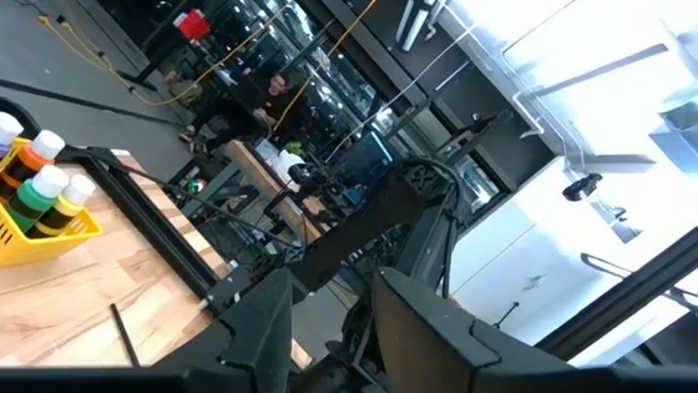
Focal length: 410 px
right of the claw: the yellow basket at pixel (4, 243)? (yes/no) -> no
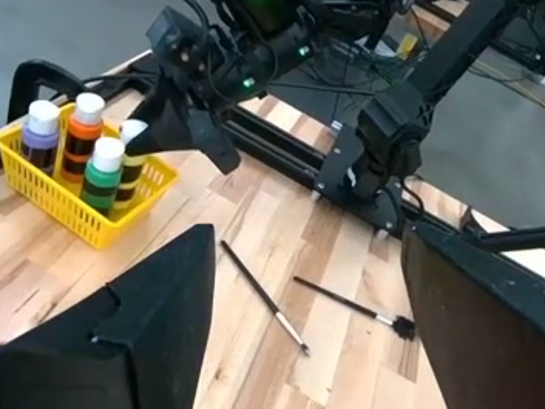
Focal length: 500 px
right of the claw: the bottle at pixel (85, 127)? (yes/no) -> no
